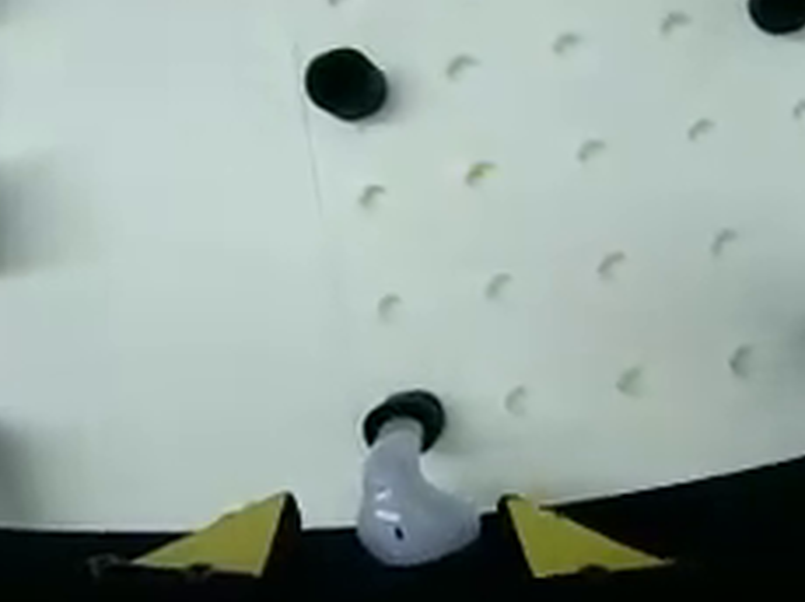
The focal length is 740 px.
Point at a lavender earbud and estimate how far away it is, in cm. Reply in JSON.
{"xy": [411, 505], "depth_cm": 9.7}
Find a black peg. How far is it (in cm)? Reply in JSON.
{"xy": [418, 411], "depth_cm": 12.0}
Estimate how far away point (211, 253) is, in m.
0.14
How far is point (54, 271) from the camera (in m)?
0.15
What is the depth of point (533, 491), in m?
0.12
